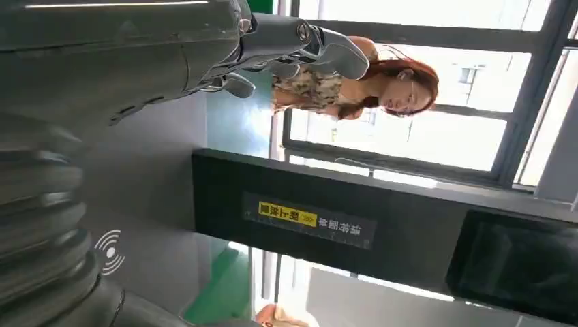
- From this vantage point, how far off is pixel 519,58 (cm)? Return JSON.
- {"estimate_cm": 185}
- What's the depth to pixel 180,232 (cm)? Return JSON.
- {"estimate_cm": 45}
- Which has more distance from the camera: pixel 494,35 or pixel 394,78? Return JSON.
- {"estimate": "pixel 494,35"}
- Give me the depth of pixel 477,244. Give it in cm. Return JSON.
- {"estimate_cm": 36}
